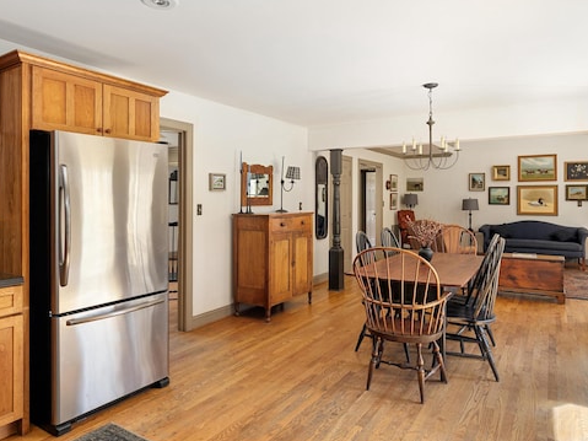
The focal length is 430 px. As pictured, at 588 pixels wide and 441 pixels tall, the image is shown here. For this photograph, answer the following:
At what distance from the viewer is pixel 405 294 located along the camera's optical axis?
337cm

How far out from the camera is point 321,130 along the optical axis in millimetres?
6213

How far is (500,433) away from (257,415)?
1429 mm

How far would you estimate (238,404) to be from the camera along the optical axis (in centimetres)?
292

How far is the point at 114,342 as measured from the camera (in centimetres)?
279

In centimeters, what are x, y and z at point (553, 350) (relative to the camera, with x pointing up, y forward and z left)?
(-114, 396, -228)

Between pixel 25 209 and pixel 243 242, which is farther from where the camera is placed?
pixel 243 242

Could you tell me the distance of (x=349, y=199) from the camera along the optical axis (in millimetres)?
7532

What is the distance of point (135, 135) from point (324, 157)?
3.91 metres

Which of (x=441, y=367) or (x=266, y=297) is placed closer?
(x=441, y=367)

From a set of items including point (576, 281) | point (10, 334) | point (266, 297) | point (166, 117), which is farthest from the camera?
point (576, 281)

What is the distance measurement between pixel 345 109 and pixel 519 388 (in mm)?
3257

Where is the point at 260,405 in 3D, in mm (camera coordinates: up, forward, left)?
(-1208, 2906, 219)

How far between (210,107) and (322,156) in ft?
8.10

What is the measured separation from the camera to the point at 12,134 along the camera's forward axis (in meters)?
2.47

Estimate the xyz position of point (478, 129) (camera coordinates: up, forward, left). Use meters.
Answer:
(1.07, 5.05, -2.15)

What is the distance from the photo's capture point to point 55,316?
8.17 feet

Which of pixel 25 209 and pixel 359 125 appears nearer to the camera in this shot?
pixel 25 209

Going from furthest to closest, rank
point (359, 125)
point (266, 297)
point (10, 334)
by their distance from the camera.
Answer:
1. point (359, 125)
2. point (266, 297)
3. point (10, 334)

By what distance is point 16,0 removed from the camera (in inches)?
87.0

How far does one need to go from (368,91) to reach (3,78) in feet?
9.89

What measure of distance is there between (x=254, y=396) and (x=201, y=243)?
192 centimetres

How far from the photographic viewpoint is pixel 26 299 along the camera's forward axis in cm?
250
